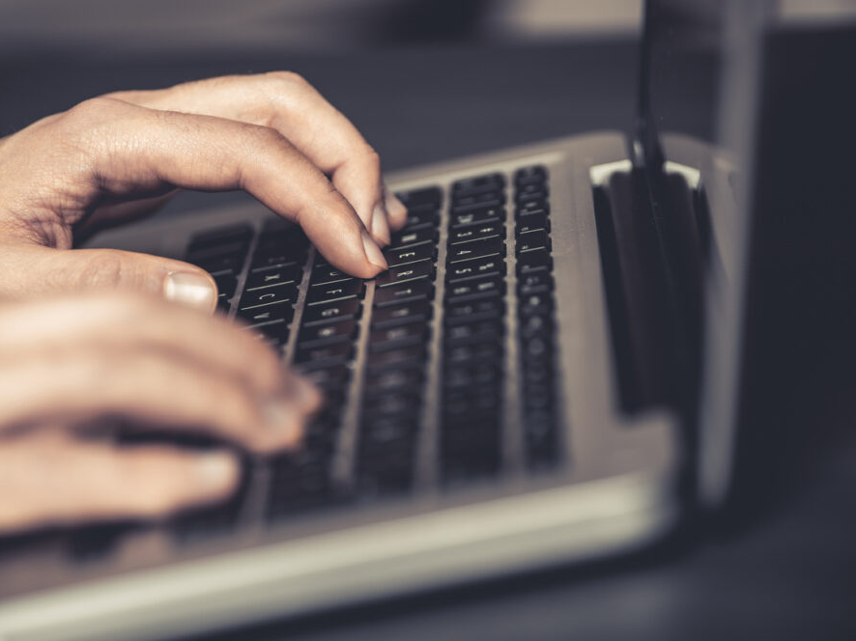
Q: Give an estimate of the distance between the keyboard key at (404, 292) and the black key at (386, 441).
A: roughly 75 mm
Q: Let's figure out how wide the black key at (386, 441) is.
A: roughly 15 mm
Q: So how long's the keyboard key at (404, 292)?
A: roughly 16 mm
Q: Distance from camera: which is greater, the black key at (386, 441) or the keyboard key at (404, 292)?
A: the keyboard key
